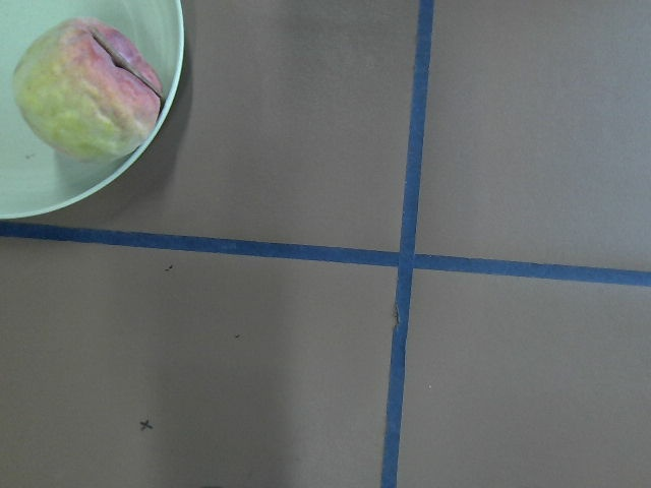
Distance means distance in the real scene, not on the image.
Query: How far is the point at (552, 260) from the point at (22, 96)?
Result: 33.6 centimeters
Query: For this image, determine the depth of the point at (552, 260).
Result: 32.2 centimeters
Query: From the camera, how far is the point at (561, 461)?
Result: 31.9 centimeters
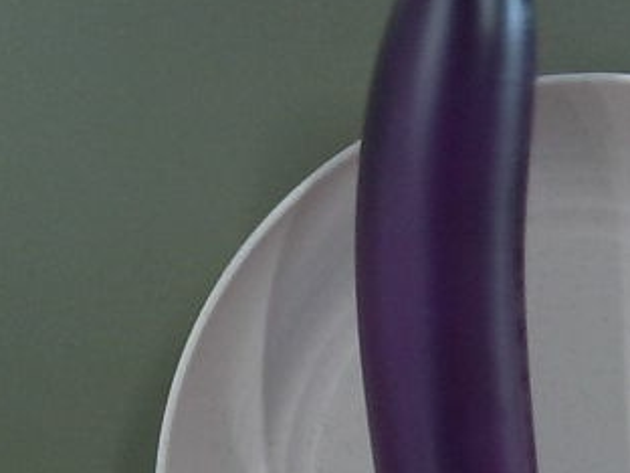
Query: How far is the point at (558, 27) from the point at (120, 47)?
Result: 13.4 centimeters
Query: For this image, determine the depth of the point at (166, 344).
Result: 28.2 centimeters
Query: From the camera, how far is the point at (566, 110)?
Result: 25.7 centimeters
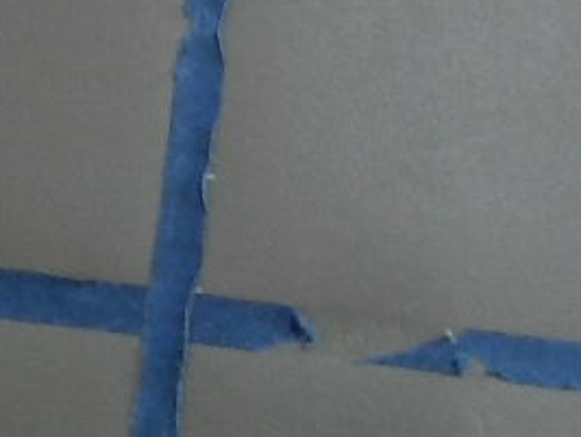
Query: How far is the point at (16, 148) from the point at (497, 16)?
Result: 10.6 centimeters
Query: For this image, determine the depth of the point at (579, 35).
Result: 22.5 centimeters
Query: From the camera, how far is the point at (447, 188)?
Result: 21.3 centimeters
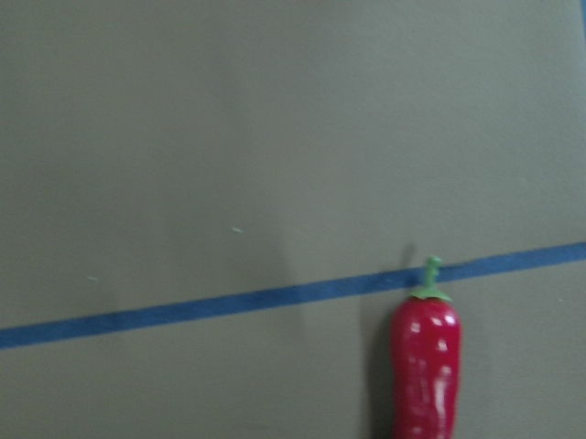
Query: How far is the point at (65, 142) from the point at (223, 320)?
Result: 11.8 centimeters
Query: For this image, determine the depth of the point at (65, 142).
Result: 20.9 centimeters
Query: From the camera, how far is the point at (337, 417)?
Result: 22.2 centimeters
